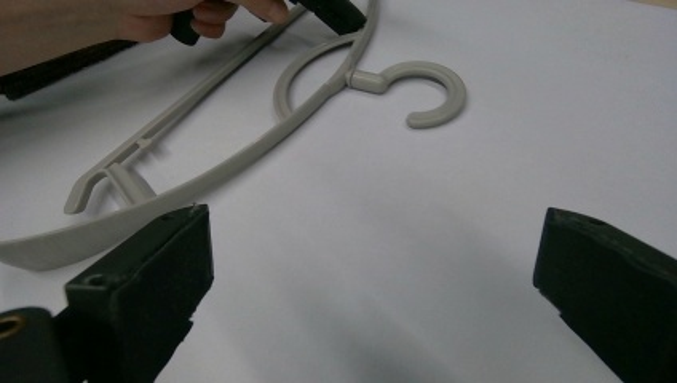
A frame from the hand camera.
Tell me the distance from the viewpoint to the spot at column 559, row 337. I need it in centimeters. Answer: 13.8
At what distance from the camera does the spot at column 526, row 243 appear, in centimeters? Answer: 16.6
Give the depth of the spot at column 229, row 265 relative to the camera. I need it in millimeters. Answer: 175
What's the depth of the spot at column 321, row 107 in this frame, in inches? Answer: 9.8
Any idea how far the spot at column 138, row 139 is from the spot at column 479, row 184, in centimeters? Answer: 22.1
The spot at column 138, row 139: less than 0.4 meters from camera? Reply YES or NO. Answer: YES
